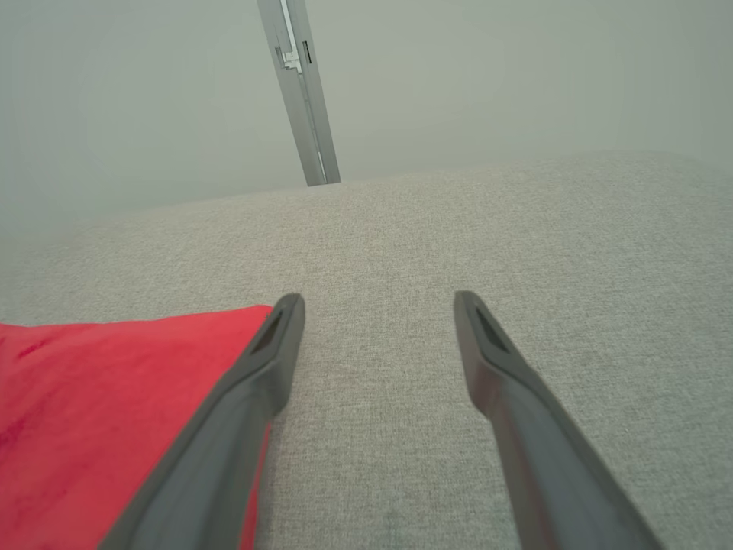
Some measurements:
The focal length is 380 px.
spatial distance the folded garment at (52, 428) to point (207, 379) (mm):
81
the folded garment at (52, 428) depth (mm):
181
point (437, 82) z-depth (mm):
679
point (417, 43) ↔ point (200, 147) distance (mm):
466
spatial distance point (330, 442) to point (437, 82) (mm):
673
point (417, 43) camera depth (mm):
644
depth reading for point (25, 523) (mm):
160
